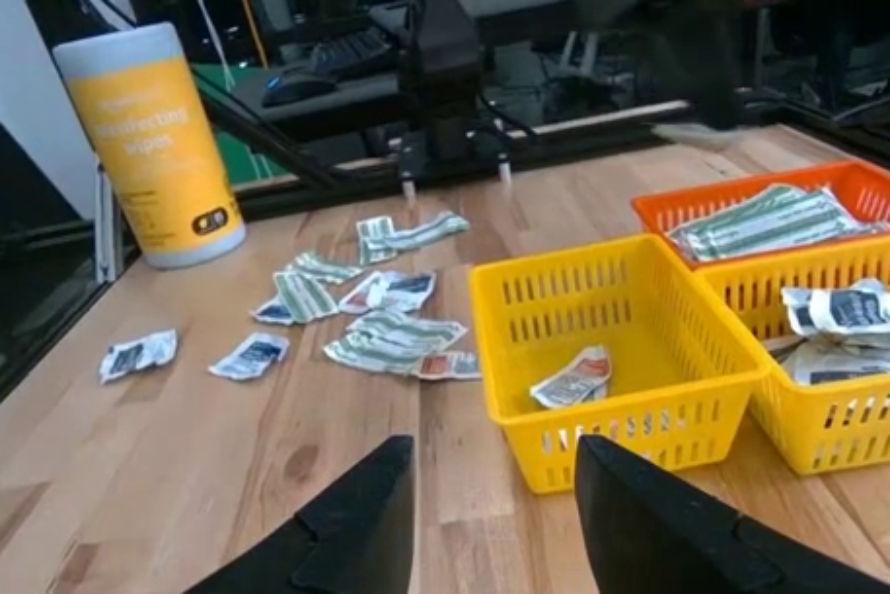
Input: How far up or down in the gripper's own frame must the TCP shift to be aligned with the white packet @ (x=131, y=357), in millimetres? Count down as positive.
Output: 114
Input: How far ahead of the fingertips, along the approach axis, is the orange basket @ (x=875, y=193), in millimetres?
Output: 306
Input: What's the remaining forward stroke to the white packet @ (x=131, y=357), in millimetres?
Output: 349
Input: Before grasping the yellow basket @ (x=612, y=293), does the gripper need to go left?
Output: No
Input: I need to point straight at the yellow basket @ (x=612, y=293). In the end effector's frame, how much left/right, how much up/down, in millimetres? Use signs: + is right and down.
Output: [91, 45]
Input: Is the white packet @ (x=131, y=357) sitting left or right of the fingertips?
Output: left
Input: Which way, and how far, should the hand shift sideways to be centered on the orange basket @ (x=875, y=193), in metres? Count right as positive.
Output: 0.258
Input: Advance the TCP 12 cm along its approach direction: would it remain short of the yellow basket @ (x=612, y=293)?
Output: Yes
